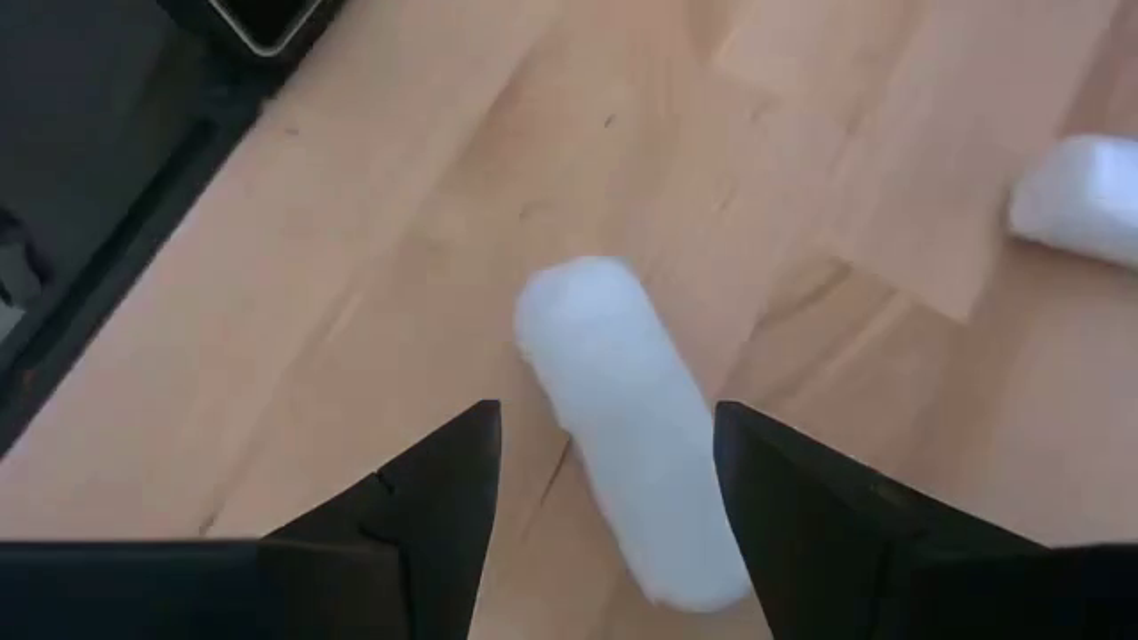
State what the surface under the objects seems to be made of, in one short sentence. The surface seems to be made of wood.
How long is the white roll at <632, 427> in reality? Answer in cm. 9.1 cm
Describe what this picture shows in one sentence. A black two-fingered gripper is poised over a rounded, elongated white object on a wooden surface, with another white object at the right edge and something dark at the upper left.
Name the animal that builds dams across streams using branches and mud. The beaver
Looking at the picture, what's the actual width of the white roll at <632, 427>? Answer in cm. 3.3 cm
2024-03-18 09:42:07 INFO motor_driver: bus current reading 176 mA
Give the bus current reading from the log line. 176 mA
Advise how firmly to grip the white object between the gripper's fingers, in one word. Gently
